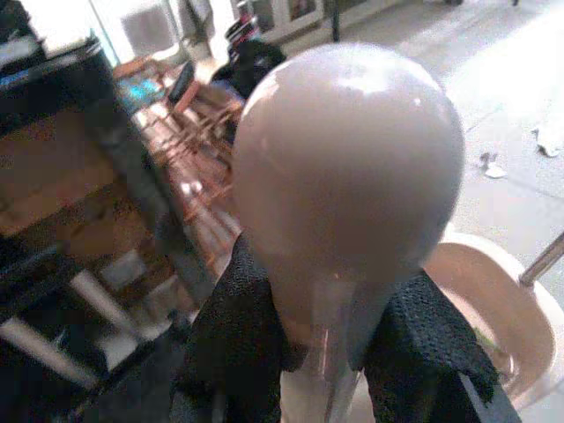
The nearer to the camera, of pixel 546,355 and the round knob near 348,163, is the round knob near 348,163.
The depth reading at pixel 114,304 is 29 in.
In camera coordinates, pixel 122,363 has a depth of 32 in.
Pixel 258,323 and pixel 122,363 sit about 36 in from each other.
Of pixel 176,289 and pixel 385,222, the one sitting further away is pixel 176,289.
